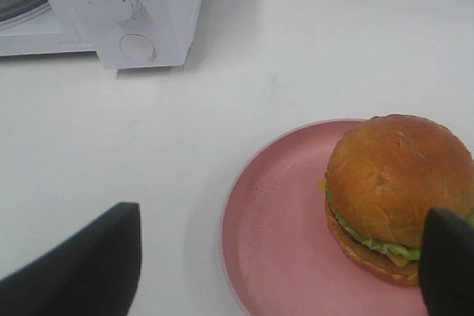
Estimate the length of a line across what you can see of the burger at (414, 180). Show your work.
Physical size ≈ 11.8 cm
Edge pixels: (338, 244), (461, 142)
Size in the image = √((461 − 338)² + (244 − 142)²) = 160 px
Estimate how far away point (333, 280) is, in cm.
35.7
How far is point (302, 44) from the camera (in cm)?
56.7
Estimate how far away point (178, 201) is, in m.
0.42
